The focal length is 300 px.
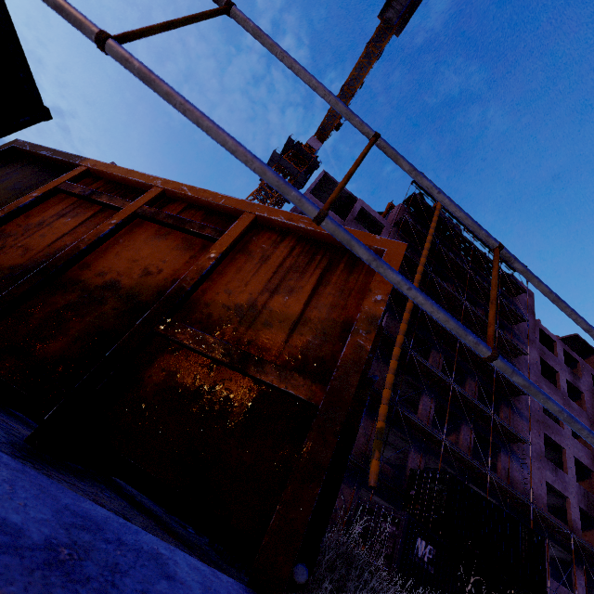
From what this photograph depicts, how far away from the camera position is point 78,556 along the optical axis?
18.4 inches

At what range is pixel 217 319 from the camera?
1.52 metres

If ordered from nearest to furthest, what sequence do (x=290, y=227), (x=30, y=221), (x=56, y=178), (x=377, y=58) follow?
1. (x=290, y=227)
2. (x=30, y=221)
3. (x=56, y=178)
4. (x=377, y=58)

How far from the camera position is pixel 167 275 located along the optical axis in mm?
1727

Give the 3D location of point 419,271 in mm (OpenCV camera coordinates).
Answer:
(9478, -1967, 22891)

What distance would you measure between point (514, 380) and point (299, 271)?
114 centimetres

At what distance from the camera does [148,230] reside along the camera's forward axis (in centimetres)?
199

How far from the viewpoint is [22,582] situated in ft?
1.10

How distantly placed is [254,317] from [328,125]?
5252 cm

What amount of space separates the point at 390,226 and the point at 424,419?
1651cm

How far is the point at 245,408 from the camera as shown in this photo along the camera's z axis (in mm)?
1232

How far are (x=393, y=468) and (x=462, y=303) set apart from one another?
50.0 feet

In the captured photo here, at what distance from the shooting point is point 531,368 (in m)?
28.8

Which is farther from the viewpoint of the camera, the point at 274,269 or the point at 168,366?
the point at 274,269

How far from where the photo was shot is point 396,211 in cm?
2933

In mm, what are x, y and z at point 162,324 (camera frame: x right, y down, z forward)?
(-653, 133, 1446)

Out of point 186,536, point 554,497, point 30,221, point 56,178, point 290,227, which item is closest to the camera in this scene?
point 186,536

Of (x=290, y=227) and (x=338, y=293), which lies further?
(x=290, y=227)

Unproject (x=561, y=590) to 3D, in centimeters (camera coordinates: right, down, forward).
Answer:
(1784, 1978, 2000)

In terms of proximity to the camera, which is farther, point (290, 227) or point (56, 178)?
point (56, 178)

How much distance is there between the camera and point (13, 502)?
0.52m

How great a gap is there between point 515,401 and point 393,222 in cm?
1897

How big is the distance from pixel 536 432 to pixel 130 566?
3422 cm
